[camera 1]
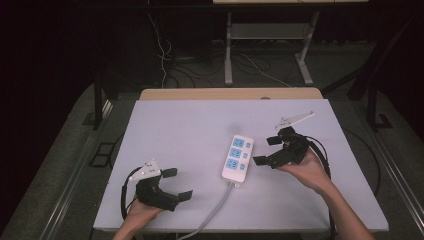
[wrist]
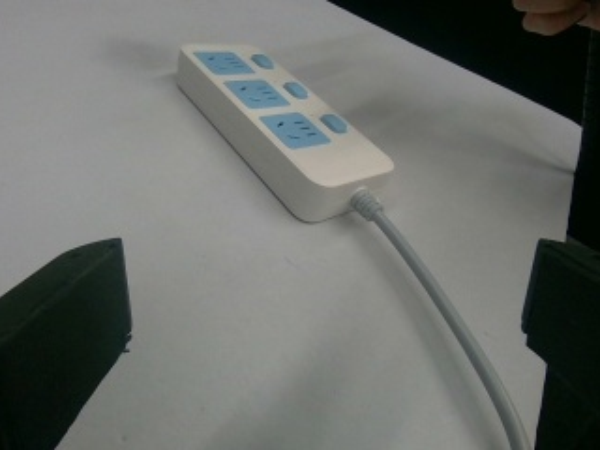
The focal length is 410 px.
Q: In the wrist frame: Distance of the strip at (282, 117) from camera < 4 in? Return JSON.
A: {"estimate": false}
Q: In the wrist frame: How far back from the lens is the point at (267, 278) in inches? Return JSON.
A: {"estimate_in": 7.8}
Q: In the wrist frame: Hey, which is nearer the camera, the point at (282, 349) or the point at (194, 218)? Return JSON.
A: {"estimate": "point at (282, 349)"}
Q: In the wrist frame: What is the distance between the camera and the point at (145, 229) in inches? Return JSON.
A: {"estimate_in": 7.7}
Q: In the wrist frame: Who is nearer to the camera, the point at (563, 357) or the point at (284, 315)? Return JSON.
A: {"estimate": "point at (563, 357)"}
